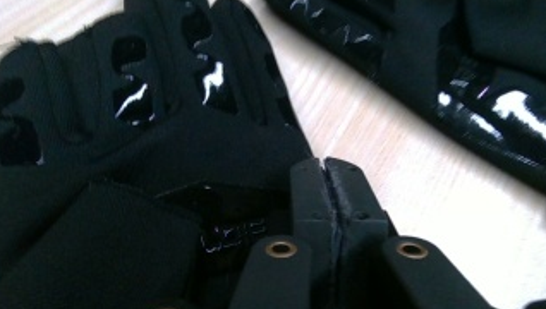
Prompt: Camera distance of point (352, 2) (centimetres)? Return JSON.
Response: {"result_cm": 15.1}

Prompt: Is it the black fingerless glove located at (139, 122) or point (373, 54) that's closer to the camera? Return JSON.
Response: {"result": "black fingerless glove located at (139, 122)"}

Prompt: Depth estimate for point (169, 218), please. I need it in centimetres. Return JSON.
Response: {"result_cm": 8.8}

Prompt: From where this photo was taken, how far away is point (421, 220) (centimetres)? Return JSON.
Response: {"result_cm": 12.3}

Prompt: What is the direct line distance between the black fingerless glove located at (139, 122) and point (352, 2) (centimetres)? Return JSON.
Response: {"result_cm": 9.9}

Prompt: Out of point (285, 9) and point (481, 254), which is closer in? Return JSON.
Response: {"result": "point (481, 254)"}

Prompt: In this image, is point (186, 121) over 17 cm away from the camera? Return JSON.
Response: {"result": false}

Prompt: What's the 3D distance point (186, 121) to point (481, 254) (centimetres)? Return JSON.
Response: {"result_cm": 10.4}

